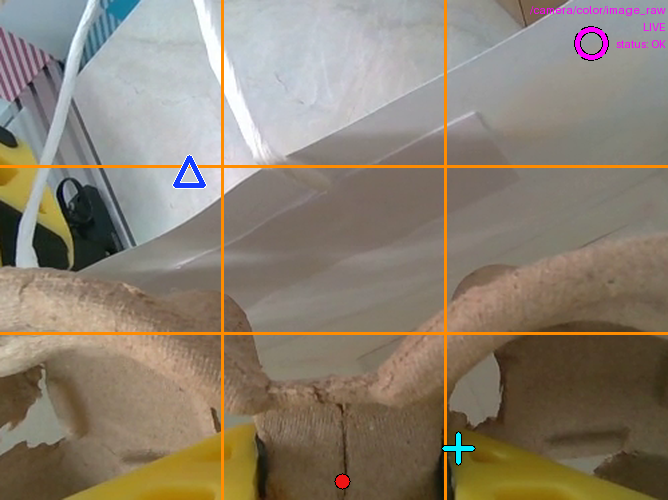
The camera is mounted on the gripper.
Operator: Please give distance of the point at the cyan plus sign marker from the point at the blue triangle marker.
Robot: ~466mm
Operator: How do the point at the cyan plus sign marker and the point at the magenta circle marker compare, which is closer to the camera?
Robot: the point at the cyan plus sign marker
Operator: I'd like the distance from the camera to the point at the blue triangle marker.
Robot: ~505mm
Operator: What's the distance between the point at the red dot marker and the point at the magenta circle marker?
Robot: ~176mm
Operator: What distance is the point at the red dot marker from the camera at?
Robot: ~71mm
